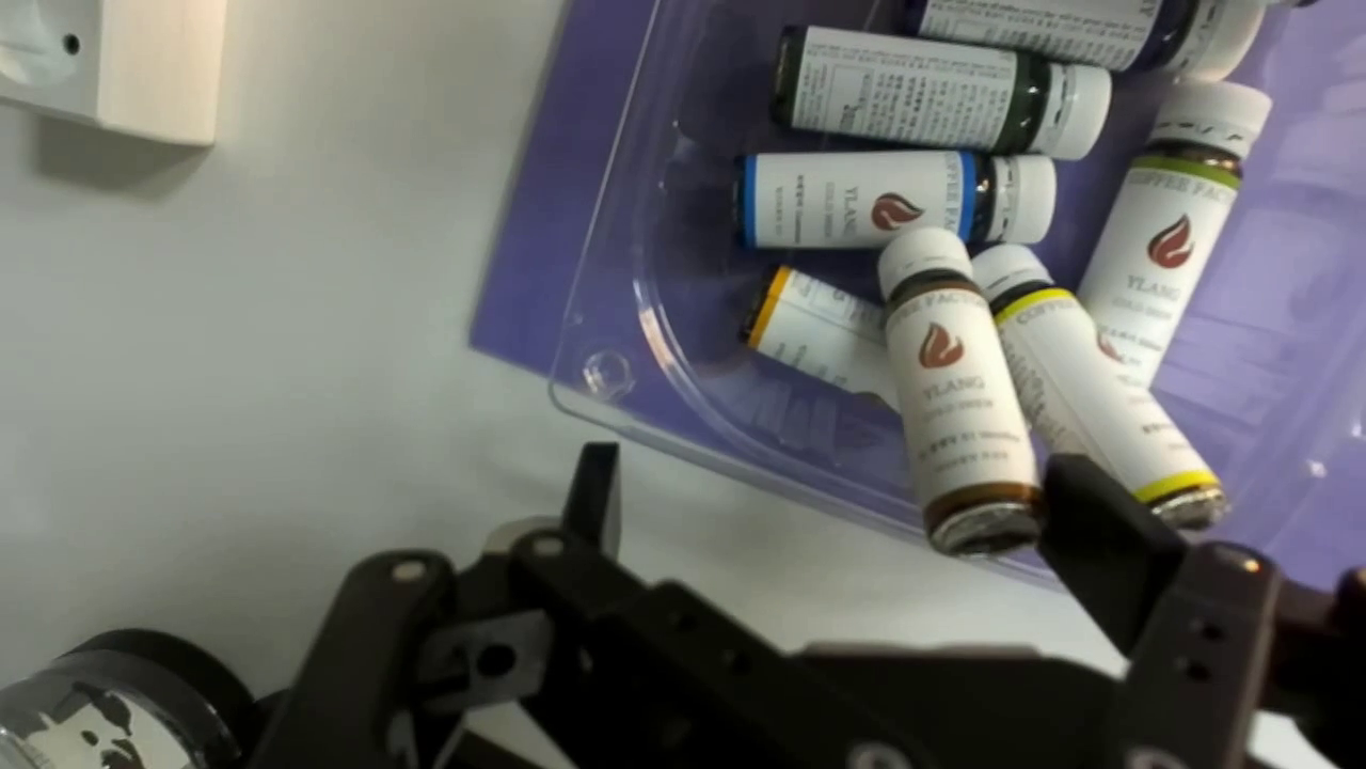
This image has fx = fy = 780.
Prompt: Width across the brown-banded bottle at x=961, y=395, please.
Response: 2.4 centimeters

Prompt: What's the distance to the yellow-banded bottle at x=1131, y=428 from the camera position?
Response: 16.1 centimeters

